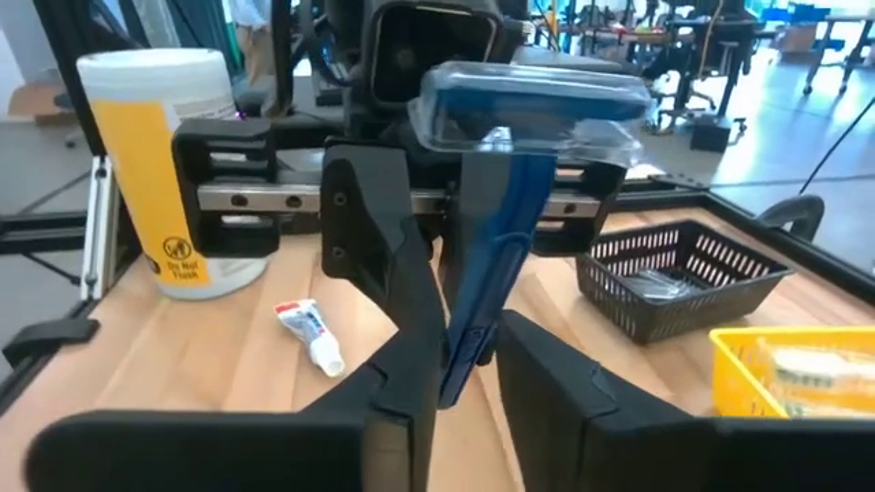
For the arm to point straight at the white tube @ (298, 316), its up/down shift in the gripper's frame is 12.6 cm down.
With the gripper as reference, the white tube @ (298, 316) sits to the left.
